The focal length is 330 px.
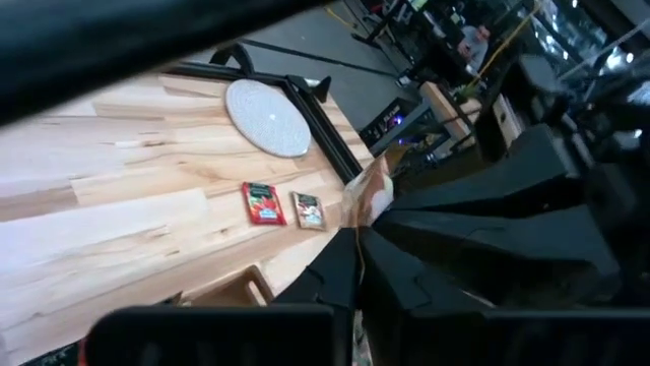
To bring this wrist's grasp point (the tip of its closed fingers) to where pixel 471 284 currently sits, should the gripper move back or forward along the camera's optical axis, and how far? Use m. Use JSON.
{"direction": "forward", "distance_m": 0.029}

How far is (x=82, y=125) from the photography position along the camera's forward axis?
1.334ft

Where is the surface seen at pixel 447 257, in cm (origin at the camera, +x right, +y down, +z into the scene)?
(4.9, 2.9, 13.3)

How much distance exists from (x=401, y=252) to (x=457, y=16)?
14.737 feet

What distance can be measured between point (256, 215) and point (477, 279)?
407mm

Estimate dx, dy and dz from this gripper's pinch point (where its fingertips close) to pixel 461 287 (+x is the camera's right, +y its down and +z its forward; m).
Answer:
(0.048, 0.025, 0.033)

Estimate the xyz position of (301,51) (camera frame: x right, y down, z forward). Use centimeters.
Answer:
(-23.5, -121.9, 297.5)

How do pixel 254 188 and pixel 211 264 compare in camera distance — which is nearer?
pixel 211 264

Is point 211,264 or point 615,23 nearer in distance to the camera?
point 211,264

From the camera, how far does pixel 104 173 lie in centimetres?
39.1

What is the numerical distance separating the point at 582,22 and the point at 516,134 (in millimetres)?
4354

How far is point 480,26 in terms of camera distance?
12.258 ft

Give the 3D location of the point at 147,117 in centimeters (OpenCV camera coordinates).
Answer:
(-26.3, -10.1, 48.0)

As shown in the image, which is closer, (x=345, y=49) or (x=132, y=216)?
(x=132, y=216)

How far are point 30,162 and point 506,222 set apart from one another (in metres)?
0.45

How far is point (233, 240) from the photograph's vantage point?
0.46m

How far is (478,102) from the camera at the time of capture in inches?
81.66

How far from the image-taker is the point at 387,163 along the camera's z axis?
0.12 meters

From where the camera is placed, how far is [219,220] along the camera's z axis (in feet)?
1.51

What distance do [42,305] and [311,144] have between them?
522 millimetres

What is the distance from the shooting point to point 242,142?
582 mm

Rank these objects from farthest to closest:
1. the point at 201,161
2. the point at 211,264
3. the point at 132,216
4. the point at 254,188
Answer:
the point at 254,188
the point at 201,161
the point at 211,264
the point at 132,216

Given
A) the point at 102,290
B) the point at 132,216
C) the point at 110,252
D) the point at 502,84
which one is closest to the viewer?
the point at 502,84

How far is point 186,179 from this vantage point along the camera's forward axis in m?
0.46

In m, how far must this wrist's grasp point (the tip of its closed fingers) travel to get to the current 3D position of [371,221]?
0.009

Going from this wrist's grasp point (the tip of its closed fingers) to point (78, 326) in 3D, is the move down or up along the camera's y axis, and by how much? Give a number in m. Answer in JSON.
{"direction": "down", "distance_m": 0.110}

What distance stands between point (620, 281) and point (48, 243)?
42.4 cm
